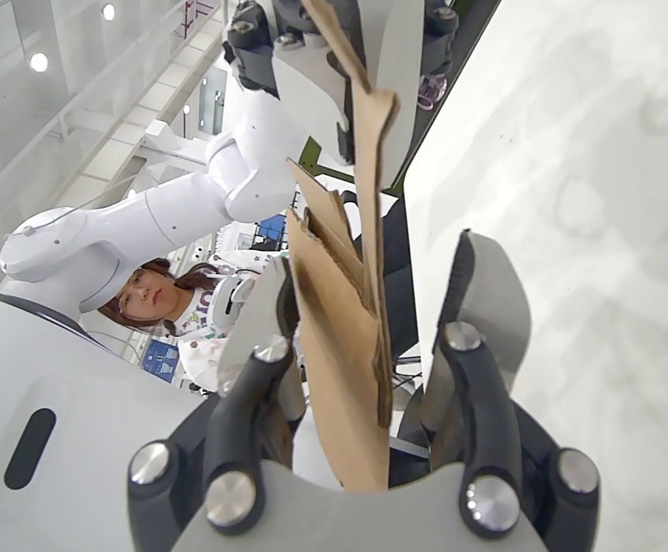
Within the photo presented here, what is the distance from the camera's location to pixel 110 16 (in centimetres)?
462.7

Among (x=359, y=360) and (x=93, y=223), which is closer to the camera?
(x=359, y=360)

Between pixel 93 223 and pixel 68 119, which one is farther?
pixel 68 119

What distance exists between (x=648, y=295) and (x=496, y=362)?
0.183 meters

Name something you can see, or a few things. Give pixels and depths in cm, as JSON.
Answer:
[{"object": "carton", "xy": [336, 342], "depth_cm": 11.4}]

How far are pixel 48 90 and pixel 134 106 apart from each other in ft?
4.136

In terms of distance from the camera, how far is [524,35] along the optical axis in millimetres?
341

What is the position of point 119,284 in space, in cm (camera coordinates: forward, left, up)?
(54.8, 31.7, -1.0)

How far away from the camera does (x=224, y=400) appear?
0.080 m

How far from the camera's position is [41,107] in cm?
433.2

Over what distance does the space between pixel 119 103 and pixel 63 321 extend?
6294 mm

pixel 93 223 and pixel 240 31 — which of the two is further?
pixel 93 223

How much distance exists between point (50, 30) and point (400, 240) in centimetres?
547.0

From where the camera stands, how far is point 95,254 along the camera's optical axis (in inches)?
19.65

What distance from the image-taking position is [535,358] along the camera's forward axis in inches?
10.78

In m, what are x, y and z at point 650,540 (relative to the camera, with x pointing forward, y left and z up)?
(0.162, -0.172, -0.148)

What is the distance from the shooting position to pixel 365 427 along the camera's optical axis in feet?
0.370

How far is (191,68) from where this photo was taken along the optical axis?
5665mm
